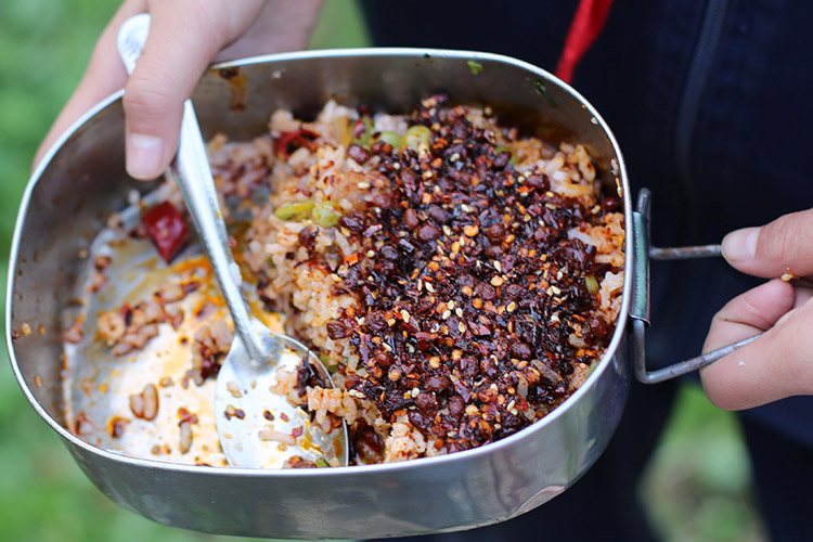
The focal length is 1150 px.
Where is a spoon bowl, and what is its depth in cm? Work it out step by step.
Pixel: (269, 408)
Edges: (235, 337), (292, 456)
Size in pixels = sqrt((292 - 235)^2 + (456 - 337)^2) = 132 px
Real size ≈ 4.5 cm
Distance = focal length * real size / size in pixels = 1150 * 4.5 / 132 = 39.2 cm
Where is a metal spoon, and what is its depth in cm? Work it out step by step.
Pixel: (252, 343)
Edges: (134, 17), (287, 460)
Size in pixels = sqrt((287 - 134)^2 + (460 - 17)^2) = 469 px
Real size ≈ 16.2 cm
Distance = focal length * real size / size in pixels = 1150 * 16.2 / 469 = 39.7 cm
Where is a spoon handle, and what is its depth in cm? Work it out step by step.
Pixel: (199, 193)
Edges: (131, 17), (258, 359)
Size in pixels = sqrt((258 - 131)^2 + (359 - 17)^2) = 365 px
Real size ≈ 12.7 cm
Distance = focal length * real size / size in pixels = 1150 * 12.7 / 365 = 40.0 cm
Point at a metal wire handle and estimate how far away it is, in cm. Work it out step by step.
Pixel: (643, 299)
Edges: (643, 189), (673, 377)
Size in pixels = sqrt((673 - 643)^2 + (377 - 189)^2) = 190 px
Real size ≈ 5.8 cm
Distance = focal length * real size / size in pixels = 1150 * 5.8 / 190 = 35.1 cm
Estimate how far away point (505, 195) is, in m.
0.384
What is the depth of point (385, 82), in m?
0.409
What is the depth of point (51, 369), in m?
0.404
